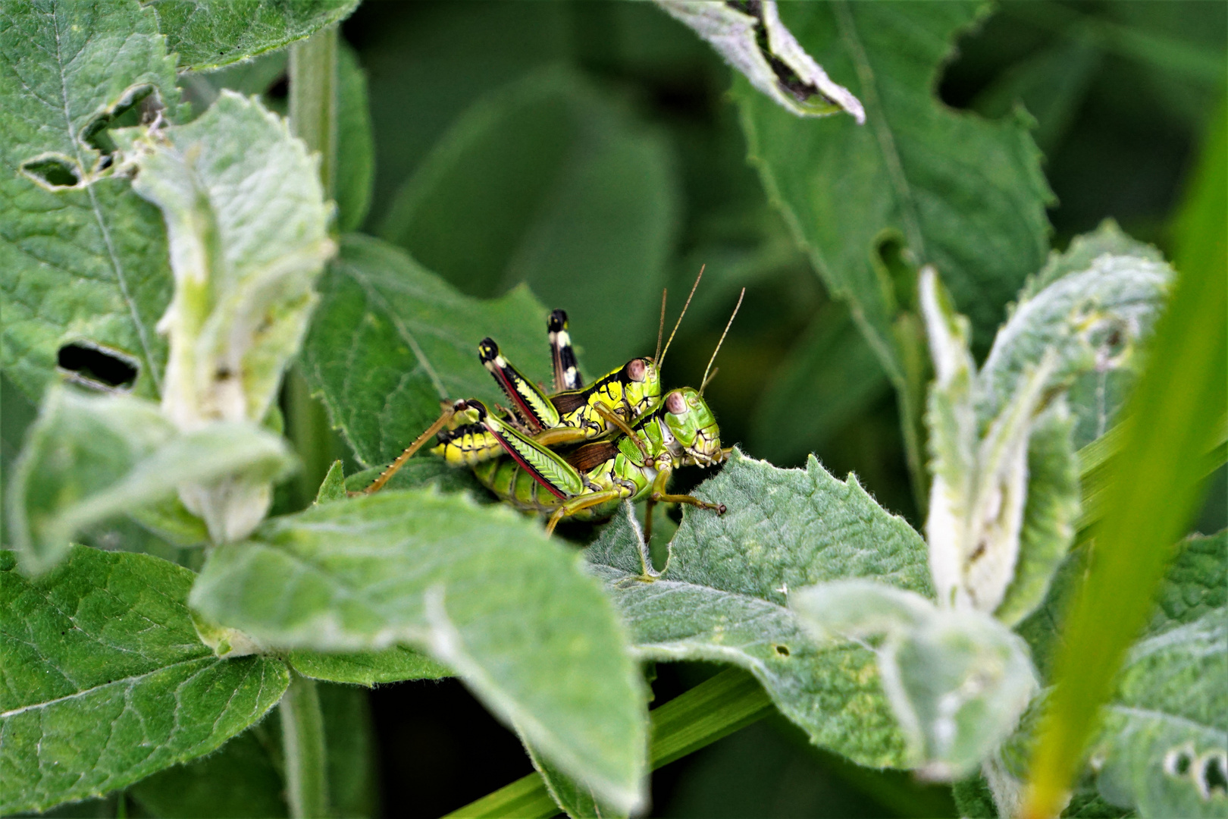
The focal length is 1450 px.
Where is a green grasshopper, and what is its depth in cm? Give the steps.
Position in the image: (591, 463)
Opposite edges: (433, 451), (726, 453)
Apparent size = sqrt((726 - 433)^2 + (453 - 451)^2) = 293 px
True size: about 2.8 cm
Depth = focal length * true size / apparent size = 1450 * 2.8 / 293 = 13.9 cm
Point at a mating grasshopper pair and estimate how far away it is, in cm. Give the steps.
Position in the image: (584, 418)
Opposite edges: (366, 489), (716, 426)
Apparent size = sqrt((716 - 366)^2 + (489 - 426)^2) = 356 px
True size: about 3.5 cm
Depth = focal length * true size / apparent size = 1450 * 3.5 / 356 = 14.3 cm
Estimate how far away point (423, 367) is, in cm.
13.7
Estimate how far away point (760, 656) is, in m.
0.10
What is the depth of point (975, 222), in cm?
15.4
